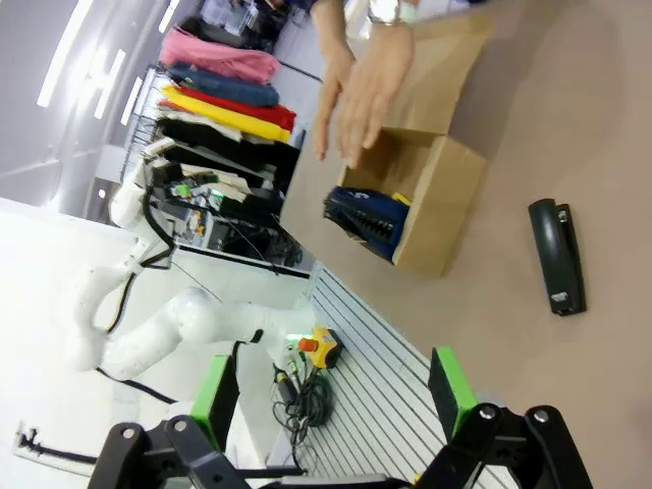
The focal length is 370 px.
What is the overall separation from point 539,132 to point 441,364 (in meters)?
0.41

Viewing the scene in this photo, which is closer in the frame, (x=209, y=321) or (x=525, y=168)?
(x=525, y=168)

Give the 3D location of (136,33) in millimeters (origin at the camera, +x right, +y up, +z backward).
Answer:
(-2909, 3344, -4396)

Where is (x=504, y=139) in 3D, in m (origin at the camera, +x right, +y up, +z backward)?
(0.243, 0.154, -0.447)

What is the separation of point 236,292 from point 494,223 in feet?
3.29

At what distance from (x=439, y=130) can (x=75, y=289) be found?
0.89 m

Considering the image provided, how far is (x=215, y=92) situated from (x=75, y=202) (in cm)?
415.0

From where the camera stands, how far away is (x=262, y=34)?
21.372 feet

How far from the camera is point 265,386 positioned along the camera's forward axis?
4.266 feet

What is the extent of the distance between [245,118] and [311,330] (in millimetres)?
1310

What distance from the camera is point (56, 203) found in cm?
364.7

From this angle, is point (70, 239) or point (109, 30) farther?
point (109, 30)

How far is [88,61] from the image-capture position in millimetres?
3071

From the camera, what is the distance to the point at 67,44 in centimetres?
232.4

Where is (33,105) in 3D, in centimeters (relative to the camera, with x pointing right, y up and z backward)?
(-244.9, 122.4, -219.2)

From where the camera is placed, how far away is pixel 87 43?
9.206ft

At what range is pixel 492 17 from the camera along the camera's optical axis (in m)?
0.49

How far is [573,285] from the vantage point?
301 mm

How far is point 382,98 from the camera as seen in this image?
40.4 cm

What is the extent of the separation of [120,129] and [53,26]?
4205mm

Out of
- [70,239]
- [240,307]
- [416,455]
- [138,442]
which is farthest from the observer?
[70,239]

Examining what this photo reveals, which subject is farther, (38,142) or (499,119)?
(38,142)

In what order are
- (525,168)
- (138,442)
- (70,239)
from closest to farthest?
(138,442)
(525,168)
(70,239)
